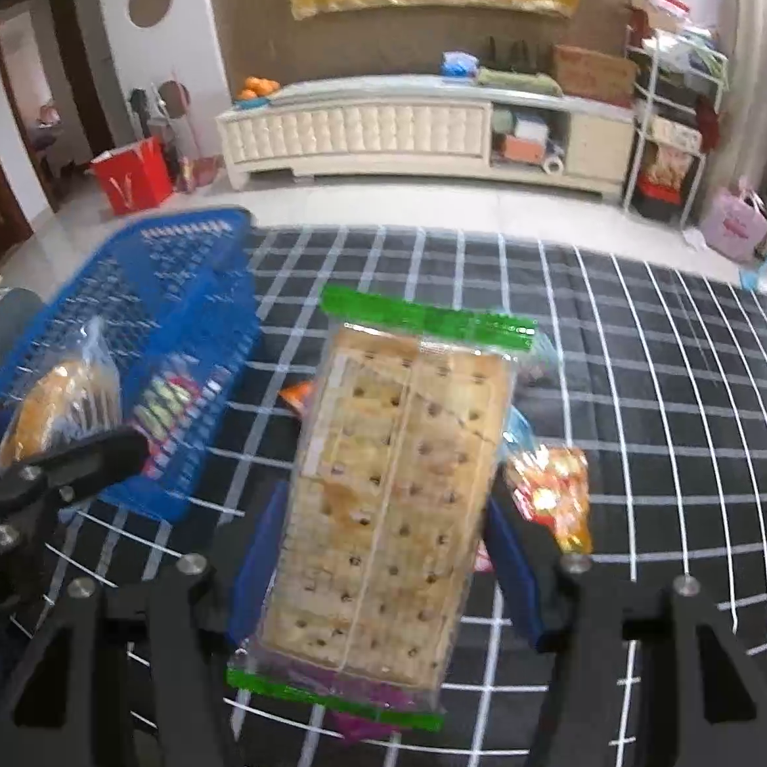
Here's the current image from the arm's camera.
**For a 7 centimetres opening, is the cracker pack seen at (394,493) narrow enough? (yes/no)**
yes

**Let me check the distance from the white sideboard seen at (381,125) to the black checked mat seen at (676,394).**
143.8 centimetres

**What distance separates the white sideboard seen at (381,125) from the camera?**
131.3 centimetres

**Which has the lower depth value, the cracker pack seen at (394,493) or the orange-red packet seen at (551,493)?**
the cracker pack

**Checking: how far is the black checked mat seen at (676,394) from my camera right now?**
30.7 centimetres

